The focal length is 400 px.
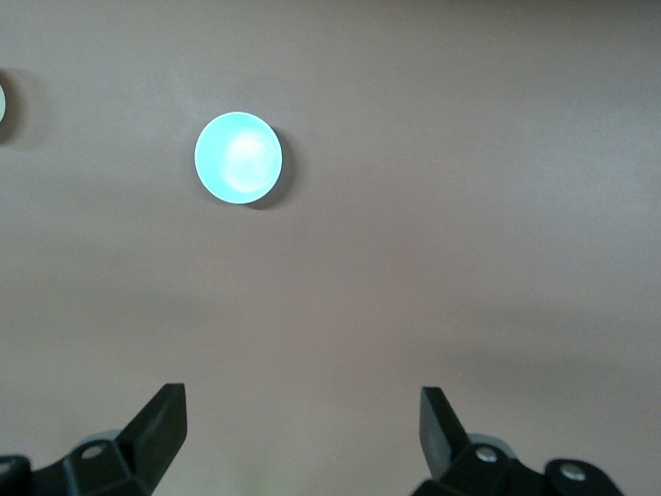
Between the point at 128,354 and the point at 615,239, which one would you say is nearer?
the point at 615,239

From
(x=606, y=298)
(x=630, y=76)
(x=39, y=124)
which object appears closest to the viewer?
(x=630, y=76)

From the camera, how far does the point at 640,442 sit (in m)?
0.582

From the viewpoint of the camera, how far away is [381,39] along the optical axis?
0.534 meters

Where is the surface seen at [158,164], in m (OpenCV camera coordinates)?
(-0.259, -0.126, 0.589)

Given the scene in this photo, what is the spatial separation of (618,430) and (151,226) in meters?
0.758

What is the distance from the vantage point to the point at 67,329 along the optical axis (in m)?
0.645

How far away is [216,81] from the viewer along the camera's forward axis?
22.18 inches

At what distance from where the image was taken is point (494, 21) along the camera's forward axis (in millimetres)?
517

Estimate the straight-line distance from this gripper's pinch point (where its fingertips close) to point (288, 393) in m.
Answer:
0.493

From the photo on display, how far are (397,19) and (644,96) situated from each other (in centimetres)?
33.7

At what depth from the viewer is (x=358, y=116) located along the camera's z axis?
55.2cm

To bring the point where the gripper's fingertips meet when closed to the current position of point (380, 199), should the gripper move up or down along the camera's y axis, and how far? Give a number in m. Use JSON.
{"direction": "up", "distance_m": 0.130}

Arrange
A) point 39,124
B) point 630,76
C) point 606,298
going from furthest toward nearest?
point 39,124 > point 606,298 > point 630,76

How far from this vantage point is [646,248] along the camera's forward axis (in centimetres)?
54.1

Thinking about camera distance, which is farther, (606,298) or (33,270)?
(33,270)

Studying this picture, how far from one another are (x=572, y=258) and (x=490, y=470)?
54.3 cm

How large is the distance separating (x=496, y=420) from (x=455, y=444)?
1.855ft

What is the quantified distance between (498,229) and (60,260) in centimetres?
66.8

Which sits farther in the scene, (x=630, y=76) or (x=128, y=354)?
(x=128, y=354)

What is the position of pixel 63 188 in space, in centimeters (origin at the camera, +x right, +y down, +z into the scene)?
(-41.4, -9.4, 60.8)

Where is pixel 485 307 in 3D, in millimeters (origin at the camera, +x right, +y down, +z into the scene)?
(220, 83, 574)

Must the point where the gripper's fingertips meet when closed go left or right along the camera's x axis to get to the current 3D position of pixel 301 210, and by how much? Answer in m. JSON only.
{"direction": "left", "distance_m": 0.036}

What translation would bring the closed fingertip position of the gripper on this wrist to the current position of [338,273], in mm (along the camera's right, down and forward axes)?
(18, -25, 424)

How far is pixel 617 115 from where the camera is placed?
52.0 cm

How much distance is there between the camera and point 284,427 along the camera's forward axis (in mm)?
635

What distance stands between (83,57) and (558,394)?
2.794 feet
